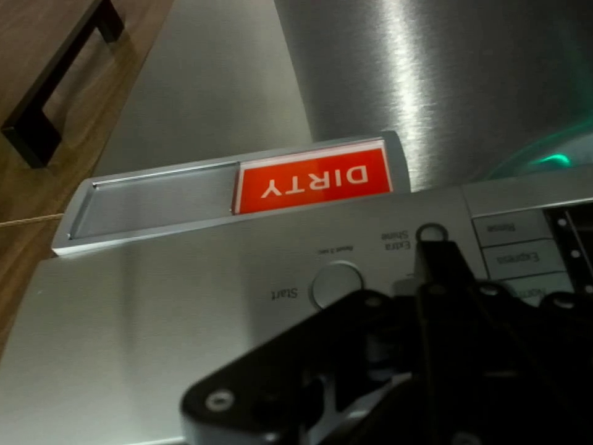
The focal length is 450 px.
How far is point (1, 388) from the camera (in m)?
0.178
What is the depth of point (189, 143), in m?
0.275
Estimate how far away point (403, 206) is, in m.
0.201
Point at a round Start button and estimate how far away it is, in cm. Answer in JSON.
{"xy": [338, 284], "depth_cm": 18.2}
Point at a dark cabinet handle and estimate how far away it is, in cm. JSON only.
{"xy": [47, 83], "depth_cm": 33.0}
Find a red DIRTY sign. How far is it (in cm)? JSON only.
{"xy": [314, 179], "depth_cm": 23.2}
